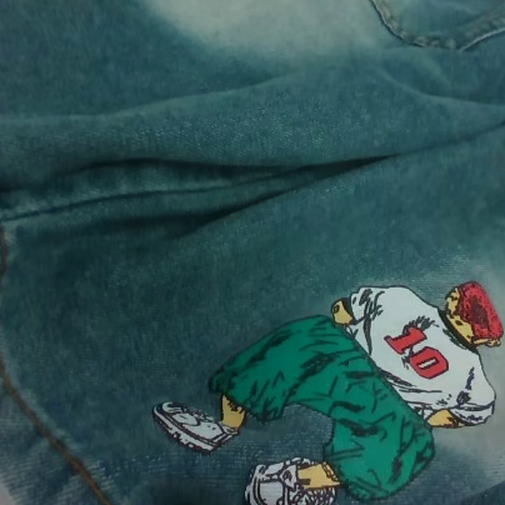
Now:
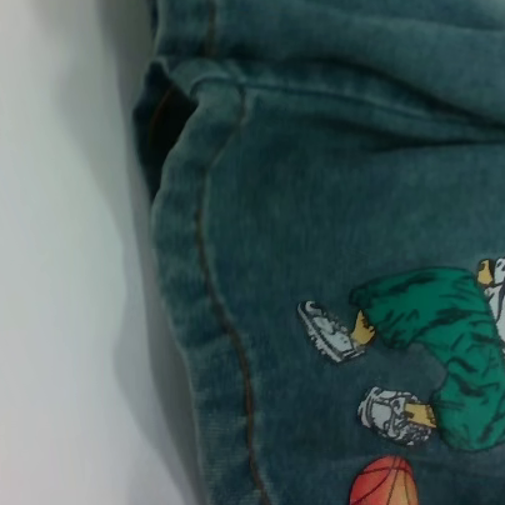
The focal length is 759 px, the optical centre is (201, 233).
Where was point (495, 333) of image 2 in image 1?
[372, 365]
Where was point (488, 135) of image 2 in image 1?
[292, 180]
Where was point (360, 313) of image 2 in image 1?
[224, 398]
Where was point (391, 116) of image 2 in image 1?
[183, 196]
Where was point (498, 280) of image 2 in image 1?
[358, 316]
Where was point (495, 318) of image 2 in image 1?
[367, 351]
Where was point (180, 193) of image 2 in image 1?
out of view
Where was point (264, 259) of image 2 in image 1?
[95, 387]
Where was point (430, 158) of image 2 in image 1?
[238, 222]
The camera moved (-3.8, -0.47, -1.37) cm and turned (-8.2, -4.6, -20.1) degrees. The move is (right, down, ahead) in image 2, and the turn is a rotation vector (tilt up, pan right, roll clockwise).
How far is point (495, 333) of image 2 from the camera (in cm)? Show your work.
In image 1: (372, 365)
Lens distortion: small
Corrected for the turn = (372, 365) rotated by (8.2, 4.6, 20.1) degrees = (395, 320)
Parallax in x = 395 - 495 = -100 px
Pixels from centre = 395 - 201 = 194 px
Depth = (focal length × move right - pixels from centre × move ahead) / parallax = (759 × (-3.8) - 194 × (-1.37)) / (-100) = (-2884.2 - (-265.78)) / (-100) = -2618.42 / (-100) = 26.2 cm
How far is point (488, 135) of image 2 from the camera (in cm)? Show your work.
In image 1: (292, 180)
Lens distortion: small
Corrected for the turn = (292, 180) rotated by (8.2, 4.6, 20.1) degrees = (388, 116)
Parallax in x = 388 - 488 = -100 px
Pixels from centre = 388 - 201 = 187 px
Depth = (focal length × move right - pixels from centre × move ahead) / parallax = (759 × (-3.8) - 187 × (-1.37)) / (-100) = (-2884.2 - (-256.19)) / (-100) = -2628.01 / (-100) = 26.3 cm
